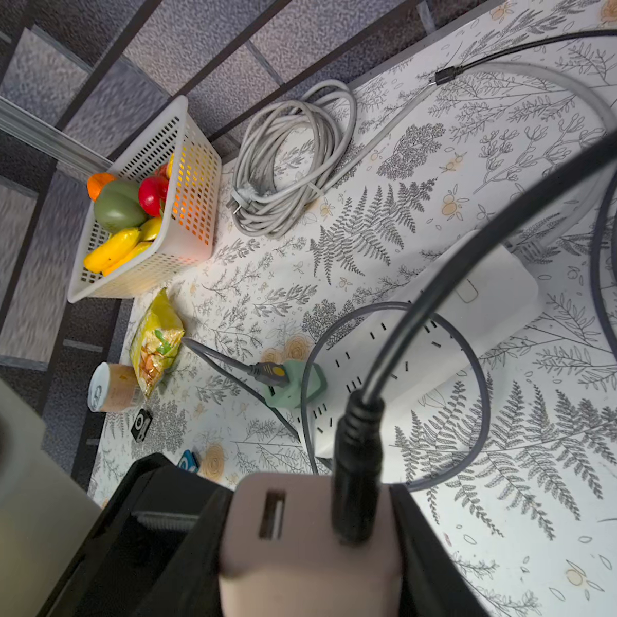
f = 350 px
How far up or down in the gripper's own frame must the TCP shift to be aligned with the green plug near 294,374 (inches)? You'd move 3 in down.
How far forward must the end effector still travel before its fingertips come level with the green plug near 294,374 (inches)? The green plug near 294,374 is 7 in ahead.
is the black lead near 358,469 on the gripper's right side Yes.
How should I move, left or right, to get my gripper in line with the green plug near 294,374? My answer: left.
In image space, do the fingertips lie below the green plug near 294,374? Yes.
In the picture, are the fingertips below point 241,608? No.
